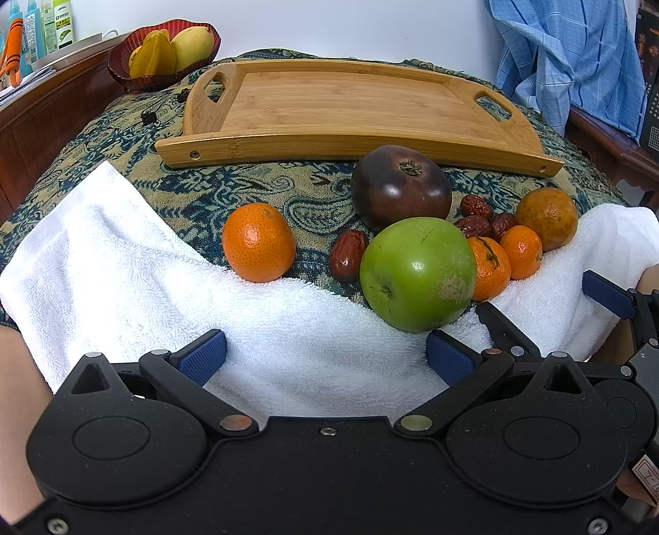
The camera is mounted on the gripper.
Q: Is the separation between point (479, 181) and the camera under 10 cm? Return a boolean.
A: False
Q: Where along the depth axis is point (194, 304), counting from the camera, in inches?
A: Approx. 5.8 in.
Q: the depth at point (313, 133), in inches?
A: Approx. 8.4 in.
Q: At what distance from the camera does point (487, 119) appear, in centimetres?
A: Approx. 32.1 cm.
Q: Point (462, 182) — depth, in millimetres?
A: Approx. 241 mm.
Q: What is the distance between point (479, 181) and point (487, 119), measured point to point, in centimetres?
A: Approx. 14.6 cm.
